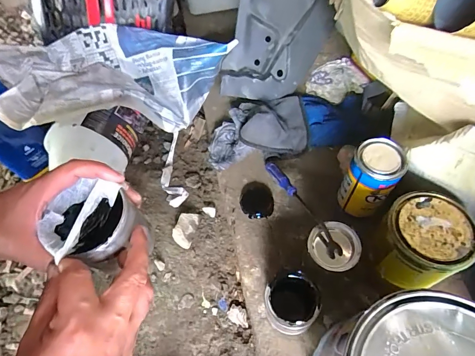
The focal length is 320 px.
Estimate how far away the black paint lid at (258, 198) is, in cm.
58.0
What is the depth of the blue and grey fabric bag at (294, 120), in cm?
63.5
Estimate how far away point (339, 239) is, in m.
0.457
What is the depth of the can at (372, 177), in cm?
50.5
